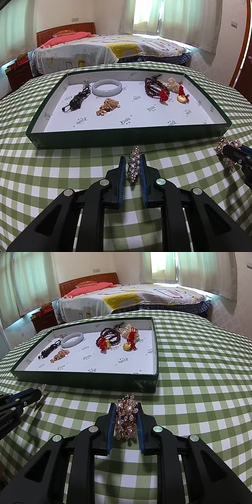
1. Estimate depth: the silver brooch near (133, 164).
about 12.5 centimetres
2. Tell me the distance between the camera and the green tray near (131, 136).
about 14.1 centimetres
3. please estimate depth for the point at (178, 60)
about 111.3 centimetres
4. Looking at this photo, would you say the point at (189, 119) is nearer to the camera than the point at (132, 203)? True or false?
false
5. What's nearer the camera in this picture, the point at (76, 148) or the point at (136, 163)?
the point at (136, 163)
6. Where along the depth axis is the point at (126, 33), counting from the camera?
about 163.0 centimetres
